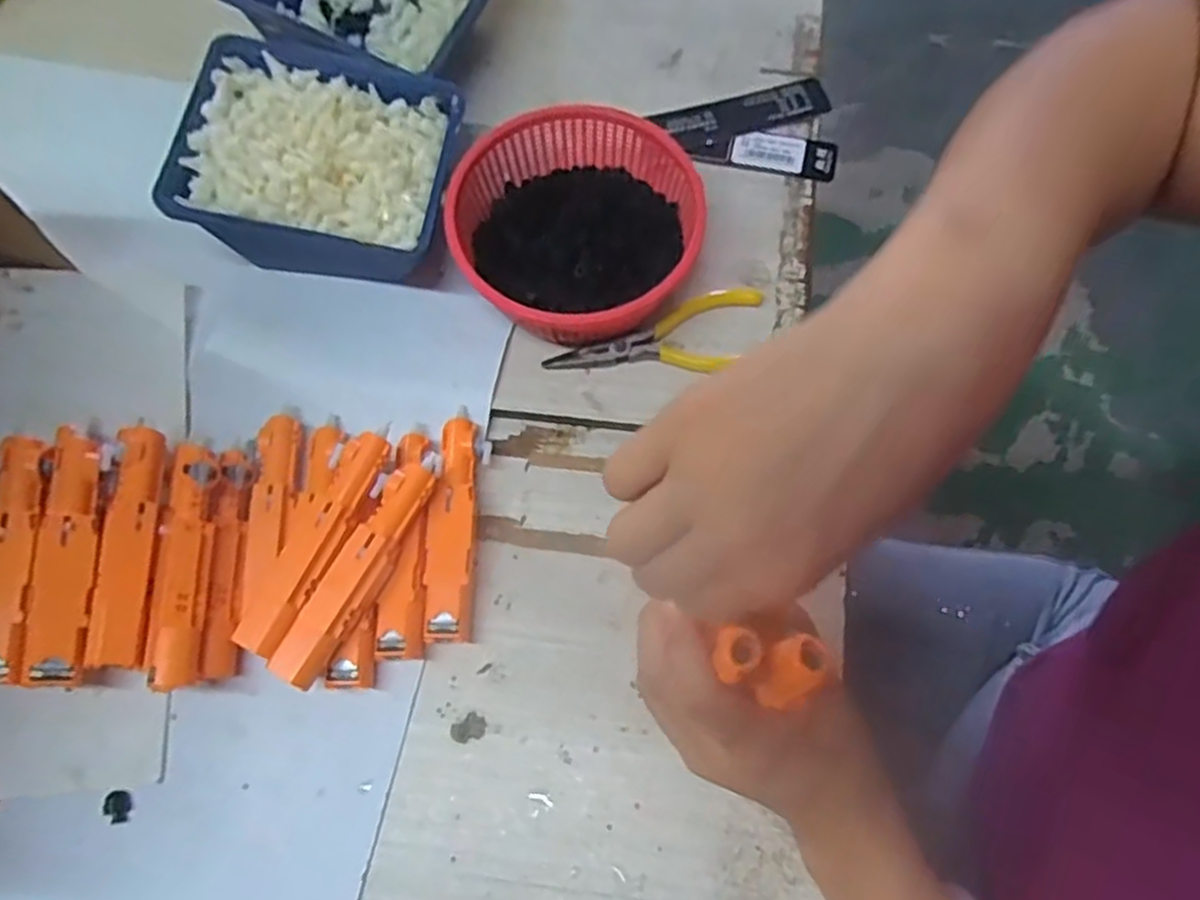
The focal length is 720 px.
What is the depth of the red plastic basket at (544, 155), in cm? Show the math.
Edges: (442, 222), (706, 222)
Actual span: about 14.8 cm
Span in pixels = 706 - 442 = 264 px
Depth = focal length * actual span / span in pixels = 720 * 14.8 / 264 = 40.4 cm
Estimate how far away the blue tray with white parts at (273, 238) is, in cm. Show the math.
Edges: (170, 147), (441, 220)
Actual span: about 15.8 cm
Span in pixels = sqrt((441 - 170)^2 + (220 - 147)^2) = 281 px
Depth = focal length * actual span / span in pixels = 720 * 15.8 / 281 = 40.5 cm
